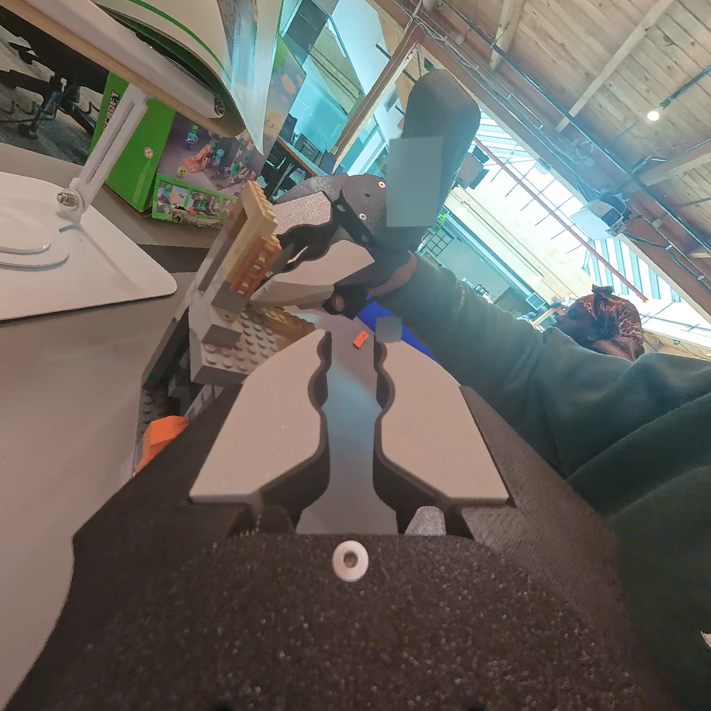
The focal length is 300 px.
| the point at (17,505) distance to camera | 0.14 m. |
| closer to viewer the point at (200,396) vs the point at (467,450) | The point at (467,450). |
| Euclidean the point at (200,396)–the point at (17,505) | 0.09 m. |
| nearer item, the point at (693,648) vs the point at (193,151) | The point at (693,648). |
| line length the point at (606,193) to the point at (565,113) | 1.12 m. |
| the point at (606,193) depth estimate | 3.84 m. |
